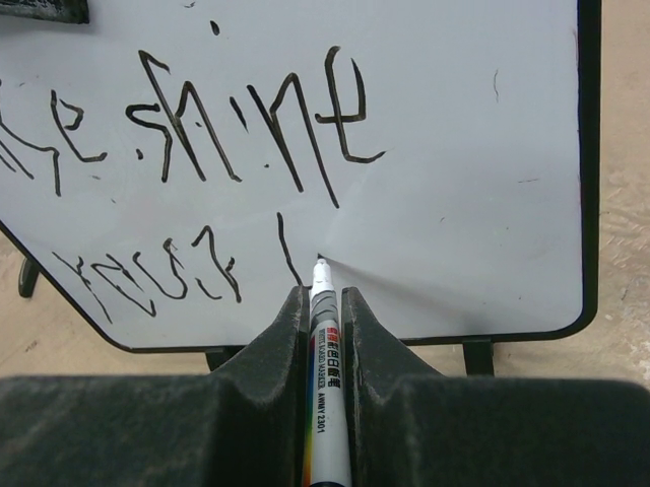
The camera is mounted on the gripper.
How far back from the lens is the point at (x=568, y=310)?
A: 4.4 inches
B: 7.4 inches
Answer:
B: 7.4 inches
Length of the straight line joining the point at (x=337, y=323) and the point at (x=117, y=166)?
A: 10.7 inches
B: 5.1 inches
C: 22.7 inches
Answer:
B: 5.1 inches
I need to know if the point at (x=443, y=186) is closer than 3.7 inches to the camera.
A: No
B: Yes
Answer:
A: No
